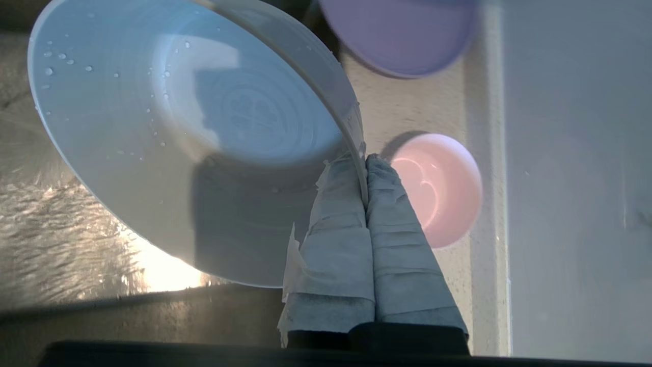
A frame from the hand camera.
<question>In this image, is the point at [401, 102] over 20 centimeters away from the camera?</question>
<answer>Yes</answer>
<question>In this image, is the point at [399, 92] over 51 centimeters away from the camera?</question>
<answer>No</answer>
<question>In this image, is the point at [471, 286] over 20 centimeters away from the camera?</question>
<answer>Yes</answer>
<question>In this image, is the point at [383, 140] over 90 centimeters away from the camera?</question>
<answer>No</answer>
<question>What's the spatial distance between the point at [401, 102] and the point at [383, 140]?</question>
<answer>0.052 meters</answer>
